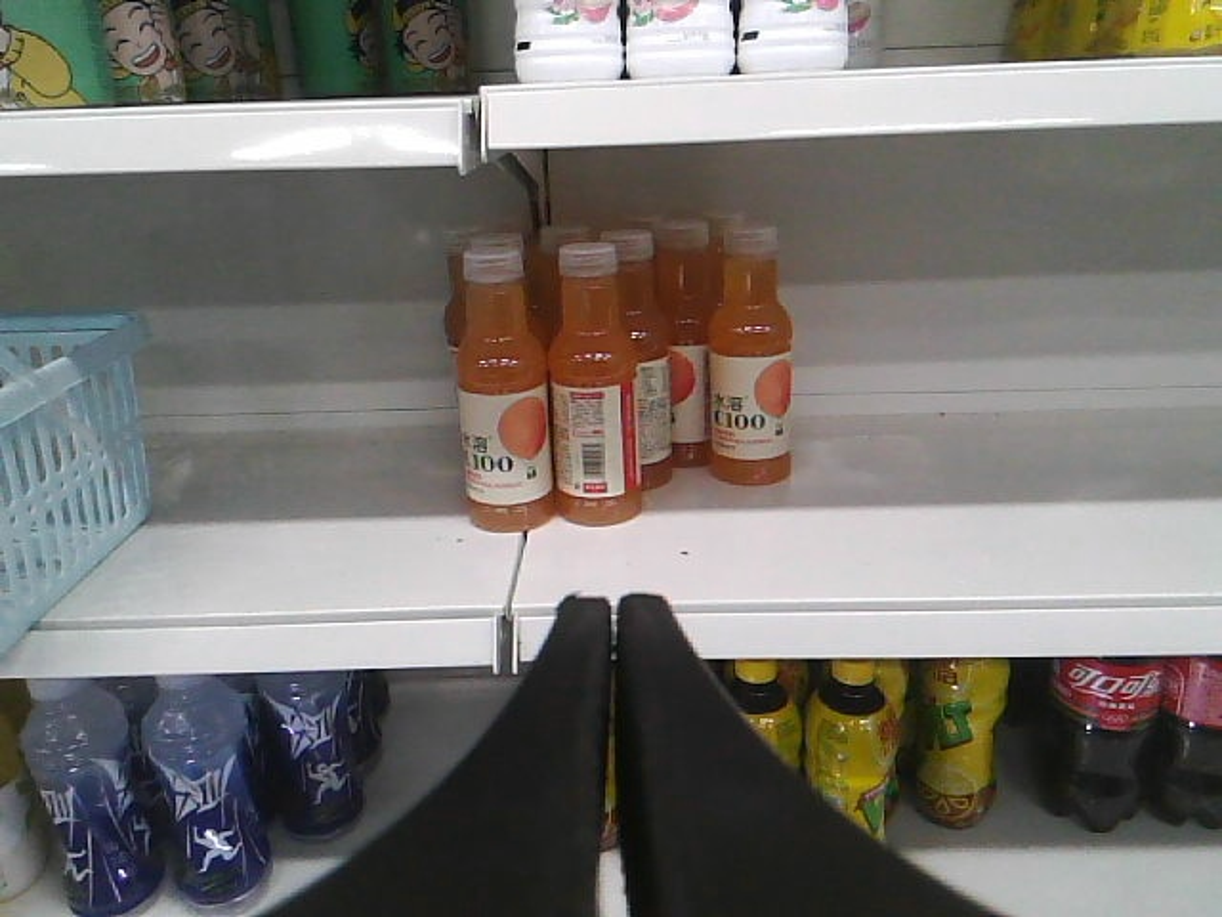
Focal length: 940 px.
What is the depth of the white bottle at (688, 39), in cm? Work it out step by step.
Physical size ≈ 6.0 cm
Opposite edges: (627, 39), (732, 39)
Size in pixels = 732 - 627 = 105 px
Depth = focal length · physical size / size in pixels = 940 · 6.0 / 105 = 53.7 cm
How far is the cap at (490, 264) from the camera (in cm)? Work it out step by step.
Physical size ≈ 3.8 cm
Opposite edges: (465, 267), (522, 262)
Size in pixels = √((522 - 465)² + (267 - 262)²) = 57 px
Depth = focal length · physical size / size in pixels = 940 · 3.8 / 57 = 62.7 cm
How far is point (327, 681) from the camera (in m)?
0.774
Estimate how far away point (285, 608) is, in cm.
59.0
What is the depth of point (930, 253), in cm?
83.6
